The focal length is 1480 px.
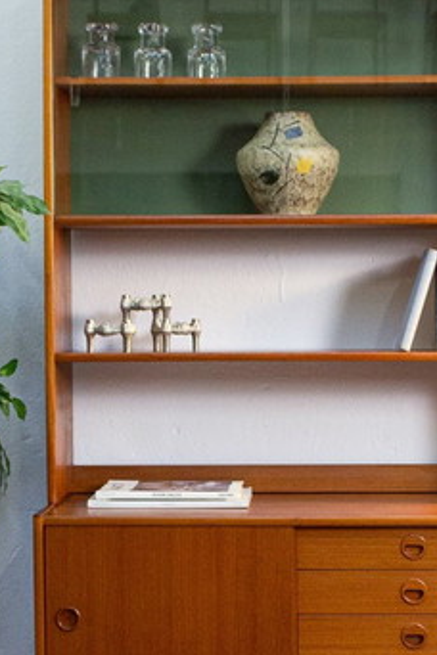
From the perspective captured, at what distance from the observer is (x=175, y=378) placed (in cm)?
372

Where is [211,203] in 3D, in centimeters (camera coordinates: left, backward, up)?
(2, -355, 29)

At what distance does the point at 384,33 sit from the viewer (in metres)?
3.49

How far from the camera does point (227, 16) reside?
3519 millimetres

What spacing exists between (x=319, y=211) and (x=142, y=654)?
43.8 inches

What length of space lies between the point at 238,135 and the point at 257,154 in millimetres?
73

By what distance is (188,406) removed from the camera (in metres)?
3.72

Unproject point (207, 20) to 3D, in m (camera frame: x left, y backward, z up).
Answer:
(0.02, -3.53, 0.73)

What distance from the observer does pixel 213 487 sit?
345 centimetres

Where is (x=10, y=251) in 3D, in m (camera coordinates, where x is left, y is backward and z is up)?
(0.52, -3.75, 0.19)

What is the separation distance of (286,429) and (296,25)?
0.99 meters

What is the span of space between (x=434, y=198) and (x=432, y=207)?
0.02m

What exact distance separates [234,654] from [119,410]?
0.77 metres

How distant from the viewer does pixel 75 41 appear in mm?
3548

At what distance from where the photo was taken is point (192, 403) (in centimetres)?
372

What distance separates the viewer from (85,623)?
325 centimetres

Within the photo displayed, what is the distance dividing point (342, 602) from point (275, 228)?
3.19 feet

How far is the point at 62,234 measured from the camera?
11.9ft
